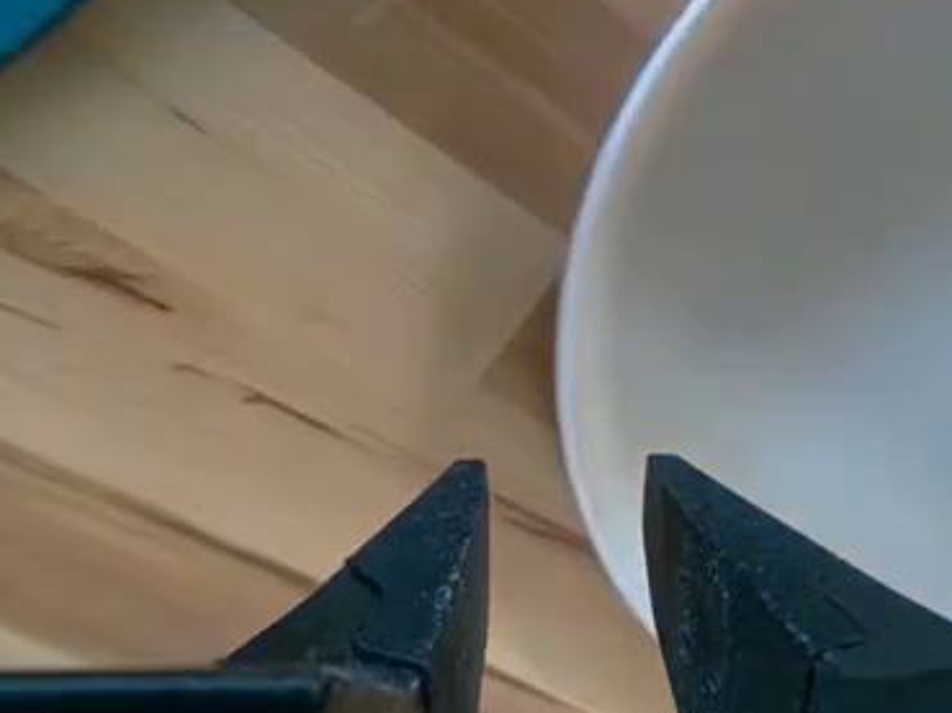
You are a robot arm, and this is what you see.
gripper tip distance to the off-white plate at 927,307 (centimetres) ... 10
